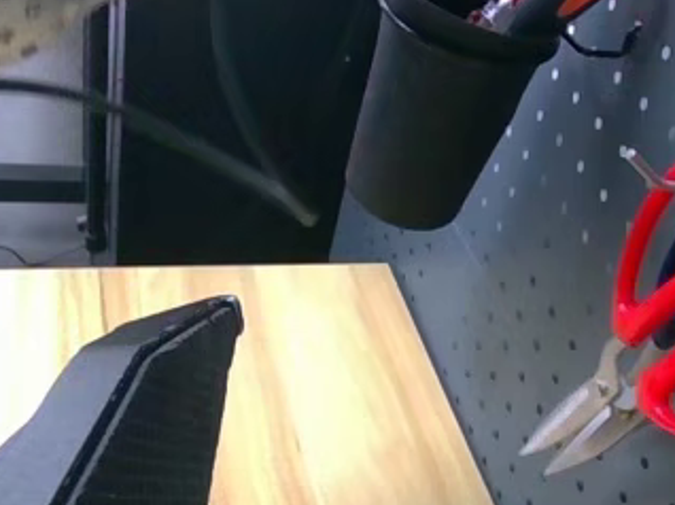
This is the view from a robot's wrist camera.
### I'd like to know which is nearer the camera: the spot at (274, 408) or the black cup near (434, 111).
The closer one is the black cup near (434, 111).

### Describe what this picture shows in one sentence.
A dark gripper finger reaches over a light wooden surface beside a grey perforated panel, where a black cup-like holder and a pair of red-handled cutters hang.

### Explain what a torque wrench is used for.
A torque wrench is used to tighten a bolt or nut to a specific torque.

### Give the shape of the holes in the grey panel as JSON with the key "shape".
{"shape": "round"}

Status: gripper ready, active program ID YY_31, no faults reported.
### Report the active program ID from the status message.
The active program ID is YY_31.

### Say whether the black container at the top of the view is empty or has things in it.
The black container has things in it.

